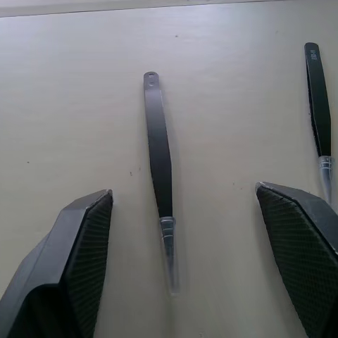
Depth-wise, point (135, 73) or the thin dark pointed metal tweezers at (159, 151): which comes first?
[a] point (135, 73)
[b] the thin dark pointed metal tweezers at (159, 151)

b

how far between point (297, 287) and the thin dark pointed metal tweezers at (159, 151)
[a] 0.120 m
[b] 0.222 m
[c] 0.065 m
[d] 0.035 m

c

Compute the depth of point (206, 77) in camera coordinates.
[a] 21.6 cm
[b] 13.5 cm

b

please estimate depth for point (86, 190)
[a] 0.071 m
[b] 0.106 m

b

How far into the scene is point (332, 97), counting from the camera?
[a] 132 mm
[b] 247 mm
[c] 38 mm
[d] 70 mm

a

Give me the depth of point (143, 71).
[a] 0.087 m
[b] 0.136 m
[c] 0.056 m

b

